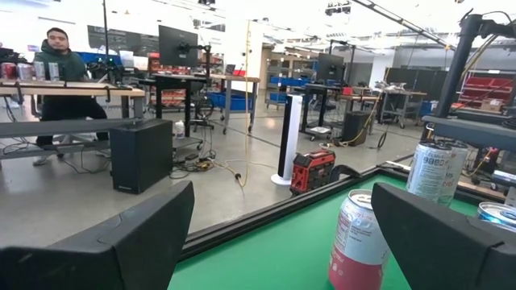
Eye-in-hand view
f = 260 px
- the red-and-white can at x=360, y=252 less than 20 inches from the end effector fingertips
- Yes
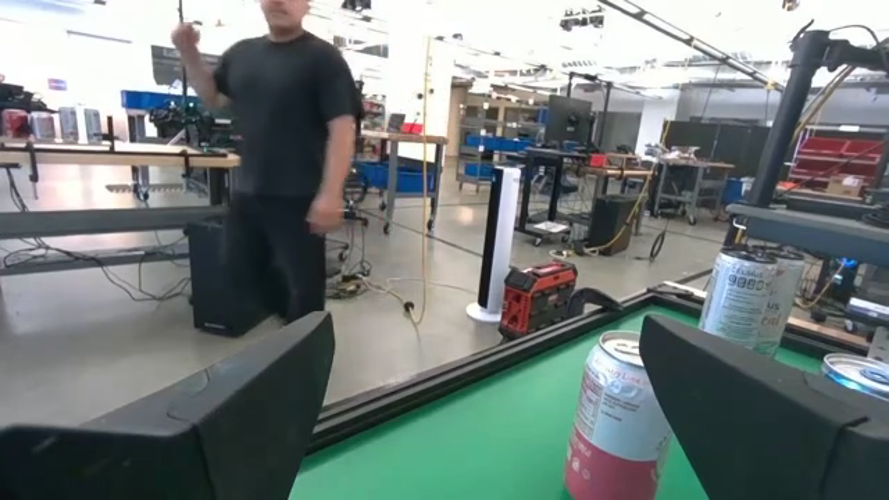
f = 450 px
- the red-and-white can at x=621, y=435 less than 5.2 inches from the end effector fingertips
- No
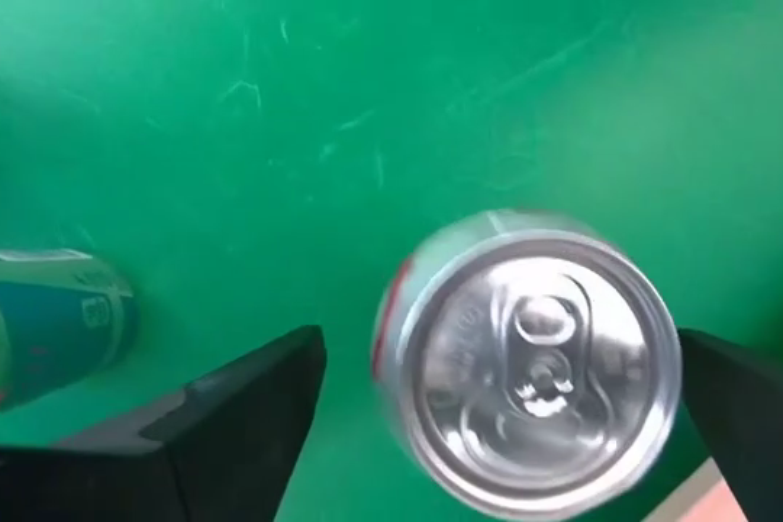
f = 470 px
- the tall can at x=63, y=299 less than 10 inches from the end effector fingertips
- Yes
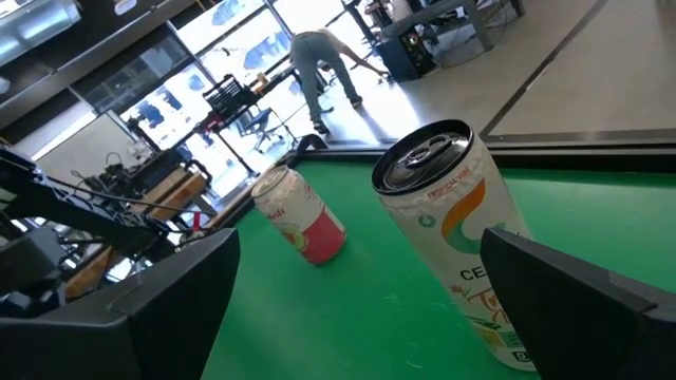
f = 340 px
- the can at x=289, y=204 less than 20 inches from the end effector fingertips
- Yes
